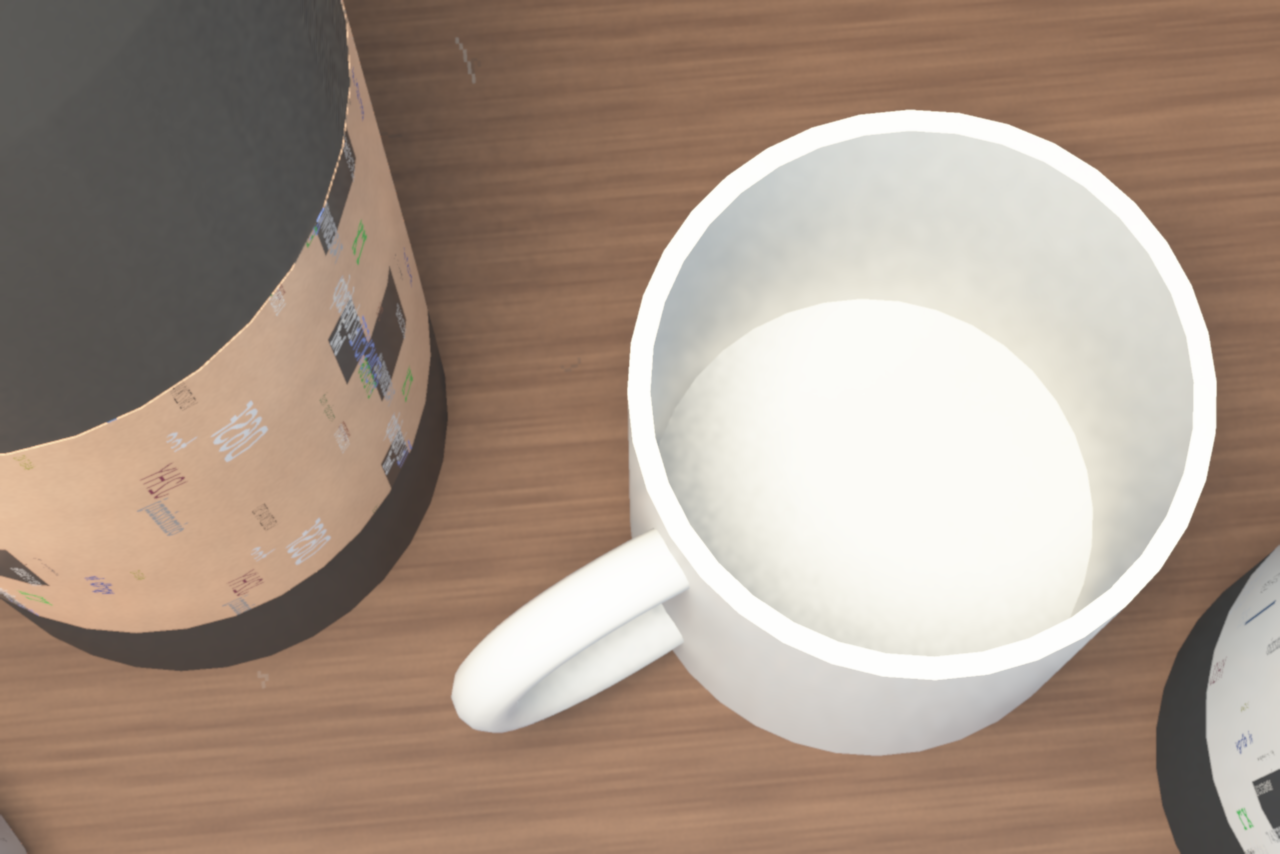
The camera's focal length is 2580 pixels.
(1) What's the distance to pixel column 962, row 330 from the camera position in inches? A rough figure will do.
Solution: about 17 inches
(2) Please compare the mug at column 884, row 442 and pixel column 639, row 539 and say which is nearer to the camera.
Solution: pixel column 639, row 539
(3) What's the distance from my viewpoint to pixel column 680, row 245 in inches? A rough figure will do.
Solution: about 14 inches
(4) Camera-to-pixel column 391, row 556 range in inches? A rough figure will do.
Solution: about 17 inches
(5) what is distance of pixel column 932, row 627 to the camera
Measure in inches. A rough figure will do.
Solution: about 17 inches
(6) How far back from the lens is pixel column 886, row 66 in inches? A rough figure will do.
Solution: about 18 inches
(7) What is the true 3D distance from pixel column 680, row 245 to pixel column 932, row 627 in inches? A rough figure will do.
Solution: about 4 inches
